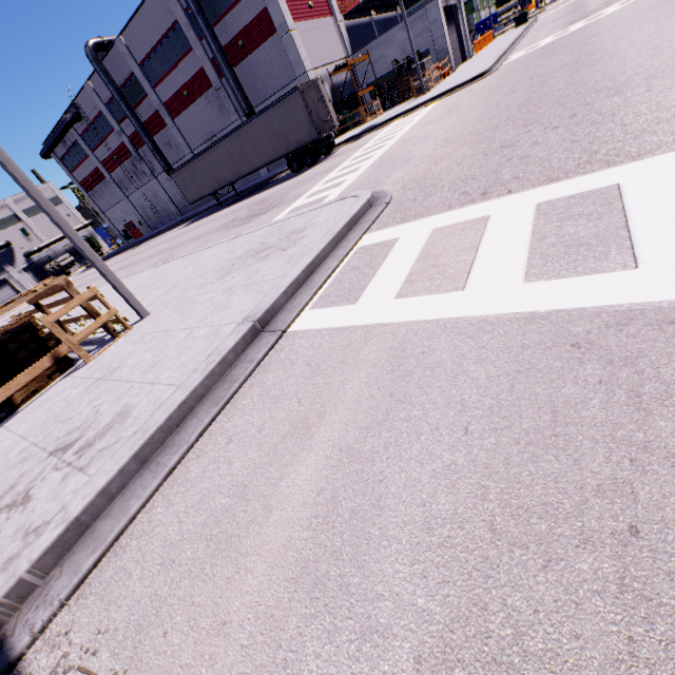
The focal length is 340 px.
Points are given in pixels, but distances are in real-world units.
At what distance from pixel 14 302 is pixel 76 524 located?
618 cm

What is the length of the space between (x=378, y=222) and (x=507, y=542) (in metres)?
6.04

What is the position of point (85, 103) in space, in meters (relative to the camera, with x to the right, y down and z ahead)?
(-27.65, -25.68, 37.09)

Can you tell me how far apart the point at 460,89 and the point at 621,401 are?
71.6 feet

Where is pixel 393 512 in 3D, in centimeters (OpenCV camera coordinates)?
(35, 108, 210)

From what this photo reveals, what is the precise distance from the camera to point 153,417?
151 inches

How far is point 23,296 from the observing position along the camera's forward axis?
22.0 ft

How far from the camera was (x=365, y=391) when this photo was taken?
3.06 metres

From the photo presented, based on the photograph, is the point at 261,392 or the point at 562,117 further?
the point at 562,117

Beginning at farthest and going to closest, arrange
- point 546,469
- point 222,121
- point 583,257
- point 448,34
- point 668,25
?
point 222,121, point 448,34, point 668,25, point 583,257, point 546,469

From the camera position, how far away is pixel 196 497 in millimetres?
2957

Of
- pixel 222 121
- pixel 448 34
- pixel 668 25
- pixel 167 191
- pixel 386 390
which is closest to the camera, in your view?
pixel 386 390

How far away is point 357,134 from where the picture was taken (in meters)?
22.4

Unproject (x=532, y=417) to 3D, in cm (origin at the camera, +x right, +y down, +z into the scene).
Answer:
(126, 52, 218)

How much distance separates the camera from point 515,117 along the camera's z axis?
8430 millimetres

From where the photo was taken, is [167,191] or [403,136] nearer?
[403,136]

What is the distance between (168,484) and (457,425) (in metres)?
2.75

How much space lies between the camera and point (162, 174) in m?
39.2

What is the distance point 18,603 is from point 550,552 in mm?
3941

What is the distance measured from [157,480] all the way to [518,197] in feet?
18.6

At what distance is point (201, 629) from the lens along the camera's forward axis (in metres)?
2.06

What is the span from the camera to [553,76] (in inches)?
406

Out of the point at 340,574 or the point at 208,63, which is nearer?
the point at 340,574
